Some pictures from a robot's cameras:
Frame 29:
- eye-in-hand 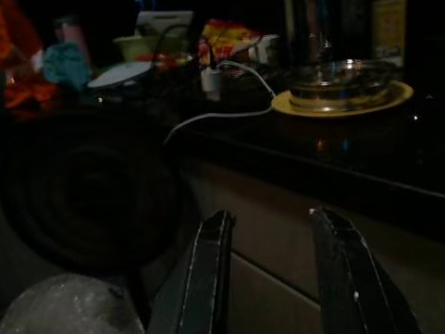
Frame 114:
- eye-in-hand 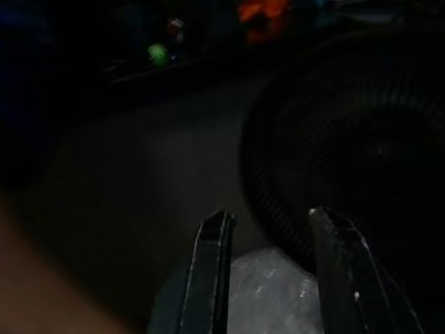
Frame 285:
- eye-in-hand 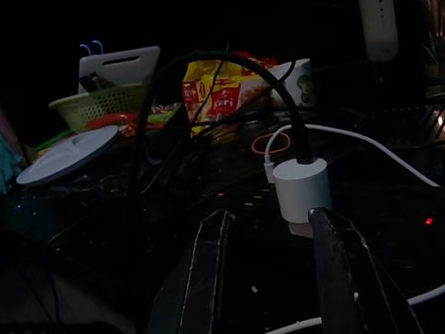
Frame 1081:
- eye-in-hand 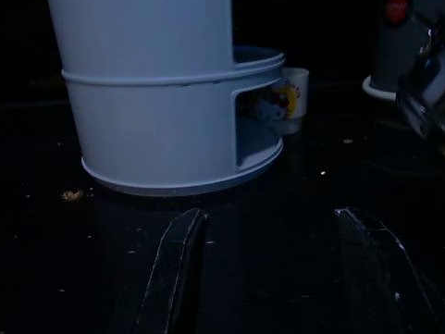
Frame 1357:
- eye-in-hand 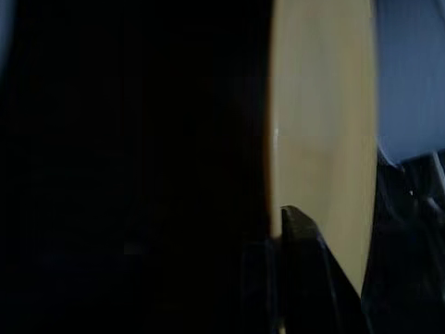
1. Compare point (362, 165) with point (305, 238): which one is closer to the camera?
point (305, 238)
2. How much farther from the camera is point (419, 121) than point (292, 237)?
251 millimetres
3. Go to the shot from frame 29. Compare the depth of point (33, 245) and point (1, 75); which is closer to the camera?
point (33, 245)
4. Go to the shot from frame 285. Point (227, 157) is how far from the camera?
453 millimetres
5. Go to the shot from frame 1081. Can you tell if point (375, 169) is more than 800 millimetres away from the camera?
no
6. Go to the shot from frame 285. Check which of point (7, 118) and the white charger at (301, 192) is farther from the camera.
point (7, 118)
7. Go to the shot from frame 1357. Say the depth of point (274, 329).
71 millimetres
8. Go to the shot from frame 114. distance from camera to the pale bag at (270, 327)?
576 millimetres
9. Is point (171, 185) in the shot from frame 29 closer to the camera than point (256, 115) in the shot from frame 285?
no
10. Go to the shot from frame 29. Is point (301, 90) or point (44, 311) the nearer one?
point (301, 90)
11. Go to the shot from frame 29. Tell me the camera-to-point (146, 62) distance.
1194 millimetres
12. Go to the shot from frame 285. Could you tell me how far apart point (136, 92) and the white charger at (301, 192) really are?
707 millimetres
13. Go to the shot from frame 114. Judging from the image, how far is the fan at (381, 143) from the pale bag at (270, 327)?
348 millimetres
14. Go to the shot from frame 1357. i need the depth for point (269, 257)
82 millimetres
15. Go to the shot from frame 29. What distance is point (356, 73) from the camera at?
549 millimetres
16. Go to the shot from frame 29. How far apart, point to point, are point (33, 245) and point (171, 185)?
281 millimetres
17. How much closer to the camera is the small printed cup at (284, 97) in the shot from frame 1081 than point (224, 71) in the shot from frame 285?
159 millimetres
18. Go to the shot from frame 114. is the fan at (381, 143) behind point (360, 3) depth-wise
no
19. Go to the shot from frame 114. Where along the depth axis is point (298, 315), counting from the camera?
585 millimetres
